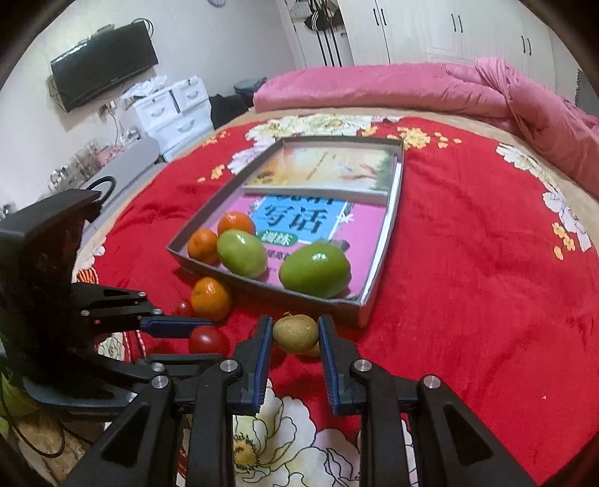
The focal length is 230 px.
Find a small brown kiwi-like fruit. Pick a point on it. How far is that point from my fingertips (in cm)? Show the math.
Where the fingertips would meet: pixel (299, 325), depth: about 12.9 cm
Small brown kiwi-like fruit: pixel (295, 333), depth: about 10.7 cm
Forward = object depth - fingertip depth = 10.7 - 12.9 = -2.2 cm
Right of the fingertips: about -0.2 cm
Down from the fingertips: about -0.2 cm
Total distance = sqrt(forward^2 + right^2 + down^2) = sqrt((-2.2)^2 + (-0.2)^2 + (-0.2)^2) = 2.2 cm
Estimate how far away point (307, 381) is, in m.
0.15
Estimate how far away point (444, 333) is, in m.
0.14
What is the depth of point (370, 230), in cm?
22.7
